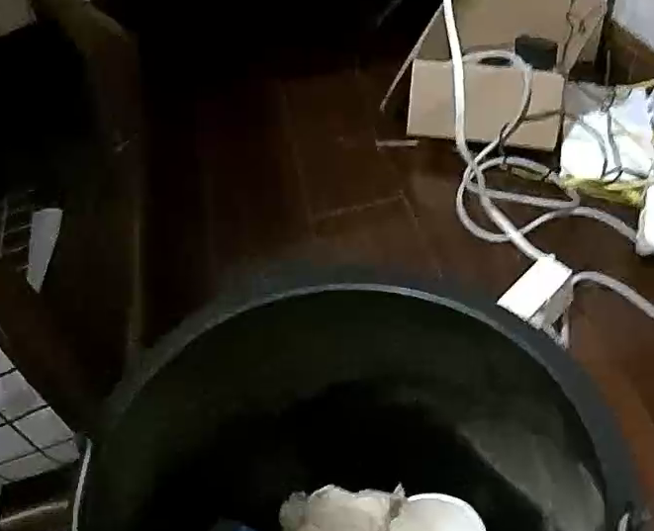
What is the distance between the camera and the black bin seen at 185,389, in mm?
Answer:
305
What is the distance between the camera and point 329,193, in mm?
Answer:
750
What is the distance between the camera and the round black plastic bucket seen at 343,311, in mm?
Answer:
313
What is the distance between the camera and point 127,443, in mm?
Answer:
274
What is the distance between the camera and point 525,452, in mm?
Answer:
300
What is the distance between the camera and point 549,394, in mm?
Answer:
257
